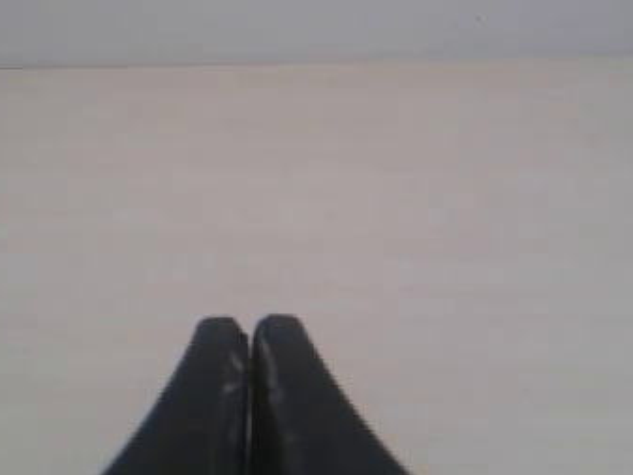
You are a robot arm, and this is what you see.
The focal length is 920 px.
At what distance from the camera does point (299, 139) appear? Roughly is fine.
Around 23 inches
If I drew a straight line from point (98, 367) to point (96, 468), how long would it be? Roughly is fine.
Around 2 inches
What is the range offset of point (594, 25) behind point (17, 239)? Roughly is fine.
Around 7 inches
